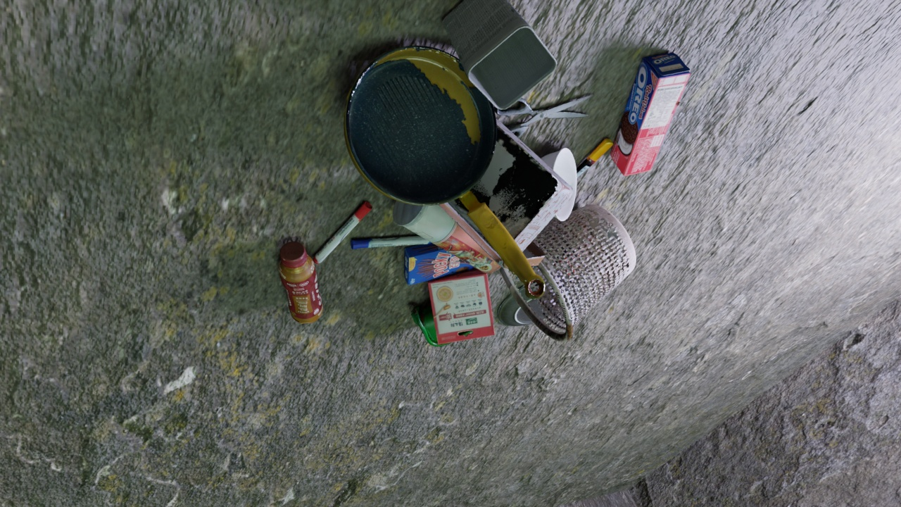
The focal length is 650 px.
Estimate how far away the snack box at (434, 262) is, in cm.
118.1
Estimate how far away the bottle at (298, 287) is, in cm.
106.9
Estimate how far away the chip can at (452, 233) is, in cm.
106.7
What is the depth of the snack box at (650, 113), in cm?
103.8
